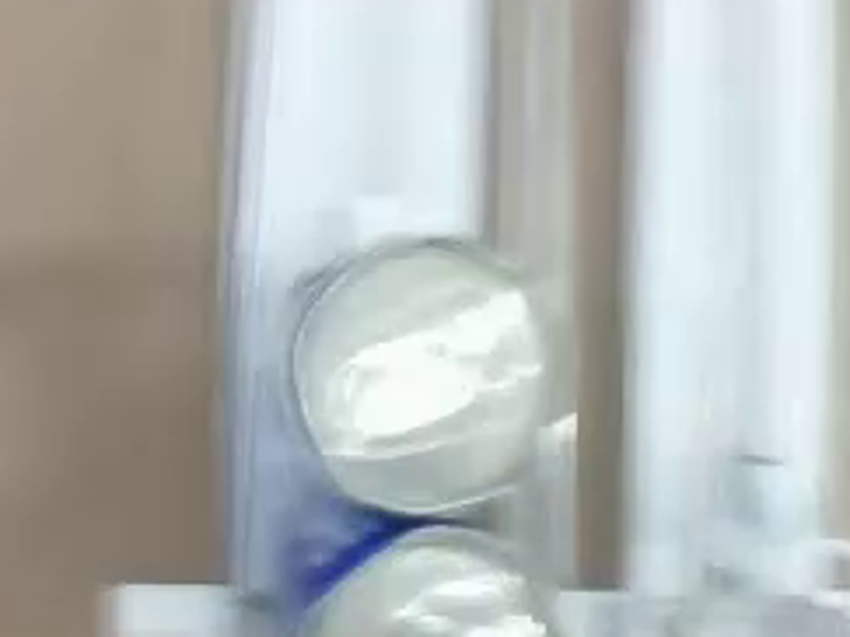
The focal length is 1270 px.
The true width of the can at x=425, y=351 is 0.048 metres.
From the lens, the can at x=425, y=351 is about 0.228 metres away.
